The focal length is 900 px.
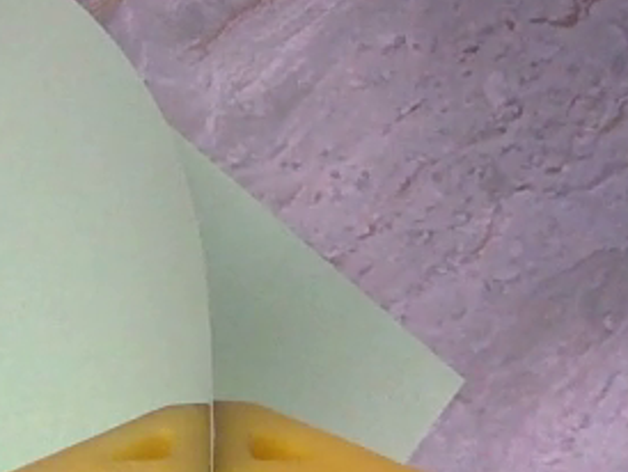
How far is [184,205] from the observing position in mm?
153

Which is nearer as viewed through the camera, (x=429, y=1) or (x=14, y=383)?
(x=14, y=383)

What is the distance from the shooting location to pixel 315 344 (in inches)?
6.16

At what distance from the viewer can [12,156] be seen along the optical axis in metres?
0.144

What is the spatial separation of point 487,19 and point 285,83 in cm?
4.1

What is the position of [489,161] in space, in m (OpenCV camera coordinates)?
(0.031, -0.014, 0.167)

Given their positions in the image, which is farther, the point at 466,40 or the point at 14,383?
the point at 466,40

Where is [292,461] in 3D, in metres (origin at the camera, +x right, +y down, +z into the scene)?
(-0.002, 0.019, 0.079)

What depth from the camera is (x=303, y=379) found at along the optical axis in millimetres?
156

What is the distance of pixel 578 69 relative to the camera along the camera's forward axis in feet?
0.570

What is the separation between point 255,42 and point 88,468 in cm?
9.9

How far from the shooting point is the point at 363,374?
0.158m

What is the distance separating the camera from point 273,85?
15.9 centimetres

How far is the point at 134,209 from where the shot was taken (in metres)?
0.149

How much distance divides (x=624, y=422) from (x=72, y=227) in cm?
10.1

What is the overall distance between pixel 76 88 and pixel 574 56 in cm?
9.3

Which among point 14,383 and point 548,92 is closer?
point 14,383

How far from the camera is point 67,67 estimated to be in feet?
0.488

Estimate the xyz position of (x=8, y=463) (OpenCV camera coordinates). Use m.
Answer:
(-0.048, 0.035, 0.140)

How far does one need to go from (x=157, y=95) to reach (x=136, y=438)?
84 mm
